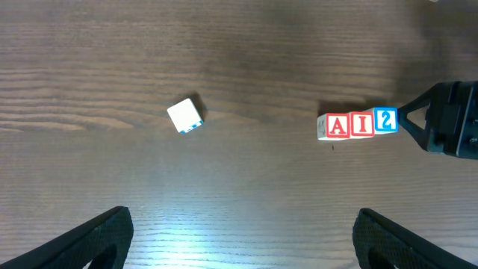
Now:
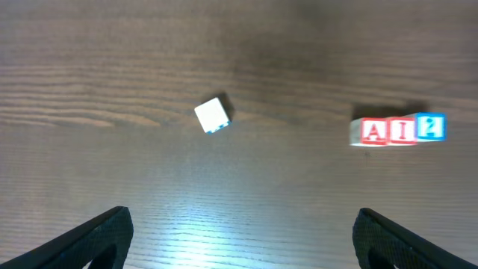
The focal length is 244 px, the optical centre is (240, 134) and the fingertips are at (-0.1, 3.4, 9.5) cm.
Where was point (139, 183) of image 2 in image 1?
[113, 186]
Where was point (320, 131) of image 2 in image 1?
[288, 127]
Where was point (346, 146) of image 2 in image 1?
[314, 141]
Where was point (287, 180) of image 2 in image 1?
[260, 175]
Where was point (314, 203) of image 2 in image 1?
[286, 196]
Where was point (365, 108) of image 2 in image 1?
[329, 104]
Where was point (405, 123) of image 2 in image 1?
[365, 117]
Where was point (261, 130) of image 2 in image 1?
[233, 128]
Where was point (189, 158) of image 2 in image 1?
[163, 158]
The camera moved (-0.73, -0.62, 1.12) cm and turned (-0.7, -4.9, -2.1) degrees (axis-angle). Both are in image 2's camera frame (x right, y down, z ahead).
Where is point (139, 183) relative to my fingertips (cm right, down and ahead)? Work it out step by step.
Same point in image 1: (113, 186)
Lens distortion: small
Without the rotation = (113, 186) rotated by (0.7, 4.9, 2.1) degrees = (137, 177)
Parallax in y = 177 − 183 = -6 px, too small to triangulate
Depth by eye ≈ 30.1 cm
Right of the camera ≈ -12.6 cm
Down from the camera ≈ 6.1 cm
Offset = (right, down, depth) − fingertips = (-12.6, 6.1, 30.1) − (-0.1, 3.4, 9.5) = (-12.5, 2.7, 20.6) cm
Between the fingers? no
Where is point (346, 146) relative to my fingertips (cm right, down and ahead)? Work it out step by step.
Same point in image 1: (314, 141)
Lens distortion: small
Without the rotation = (314, 141) rotated by (0.7, 4.9, 2.1) degrees = (337, 141)
Parallax in x = 337 − 346 = -9 px, too small to triangulate
Depth by eye ≈ 29.6 cm
Right of the camera = (x − centre x) × depth ÷ focal length = (346 − 240) × 29.6 ÷ 244 = 12.9 cm
Down from the camera = (y − centre y) × depth ÷ focal length = (146 − 134) × 29.6 ÷ 244 = 1.5 cm
Offset = (right, down, depth) − fingertips = (12.9, 1.5, 29.6) − (-0.1, 3.4, 9.5) = (13.0, -1.9, 20.1) cm
Between the fingers? no
